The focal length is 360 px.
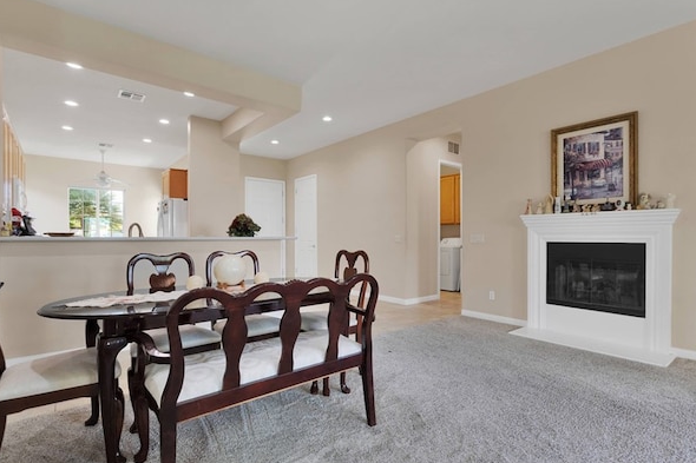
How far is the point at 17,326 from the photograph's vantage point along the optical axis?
9.38ft

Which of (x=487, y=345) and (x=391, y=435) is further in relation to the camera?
(x=487, y=345)

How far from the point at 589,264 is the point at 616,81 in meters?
1.73

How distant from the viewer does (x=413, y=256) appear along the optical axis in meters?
5.49

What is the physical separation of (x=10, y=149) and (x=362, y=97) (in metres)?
4.98

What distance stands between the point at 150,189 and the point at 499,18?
27.2ft

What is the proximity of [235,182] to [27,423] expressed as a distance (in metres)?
3.79

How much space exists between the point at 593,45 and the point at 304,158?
516 cm

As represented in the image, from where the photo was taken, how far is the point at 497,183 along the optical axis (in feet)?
14.0

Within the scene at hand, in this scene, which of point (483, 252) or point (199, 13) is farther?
point (483, 252)

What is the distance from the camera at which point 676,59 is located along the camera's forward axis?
120 inches

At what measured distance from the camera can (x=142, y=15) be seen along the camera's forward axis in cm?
278

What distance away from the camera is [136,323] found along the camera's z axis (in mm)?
1683

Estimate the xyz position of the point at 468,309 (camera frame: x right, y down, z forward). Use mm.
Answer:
(1539, 993, 4535)

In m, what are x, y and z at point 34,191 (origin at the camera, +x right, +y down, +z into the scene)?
(-6.44, -0.82, 7.36)

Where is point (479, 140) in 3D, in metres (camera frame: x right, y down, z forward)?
(1.63, -1.12, 4.45)

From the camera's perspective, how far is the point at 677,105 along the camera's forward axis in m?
3.02

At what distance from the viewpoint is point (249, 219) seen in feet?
14.2

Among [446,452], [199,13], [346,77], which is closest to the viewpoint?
[446,452]

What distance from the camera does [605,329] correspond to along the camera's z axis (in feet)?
11.0

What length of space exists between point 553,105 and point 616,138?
72cm

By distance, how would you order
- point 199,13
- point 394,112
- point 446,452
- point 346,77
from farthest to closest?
point 394,112
point 346,77
point 199,13
point 446,452

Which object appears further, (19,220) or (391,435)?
(19,220)
